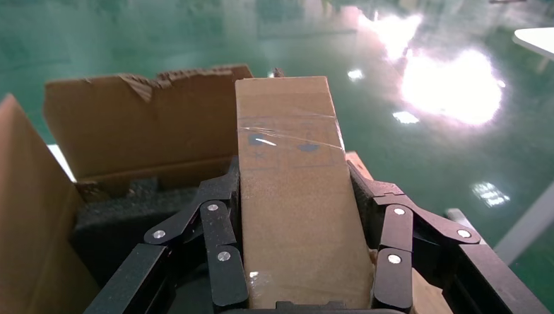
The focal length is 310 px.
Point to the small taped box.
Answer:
(290, 196)

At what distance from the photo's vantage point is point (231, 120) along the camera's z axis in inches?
16.70

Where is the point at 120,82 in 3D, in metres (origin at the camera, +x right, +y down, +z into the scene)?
(-0.185, -0.088, 0.364)

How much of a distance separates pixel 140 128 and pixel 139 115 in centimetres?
1.9

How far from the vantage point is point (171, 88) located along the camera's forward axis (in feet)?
1.25

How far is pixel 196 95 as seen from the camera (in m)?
0.39

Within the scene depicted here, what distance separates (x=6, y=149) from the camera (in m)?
0.29

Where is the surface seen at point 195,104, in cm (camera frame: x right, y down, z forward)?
(-10.5, -6.8, 39.8)

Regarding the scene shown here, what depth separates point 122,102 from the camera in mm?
376

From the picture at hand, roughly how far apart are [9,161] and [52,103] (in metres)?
0.09

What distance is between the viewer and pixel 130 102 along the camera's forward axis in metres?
0.38

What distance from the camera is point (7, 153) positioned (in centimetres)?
29.6

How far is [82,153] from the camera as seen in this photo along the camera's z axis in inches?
15.64
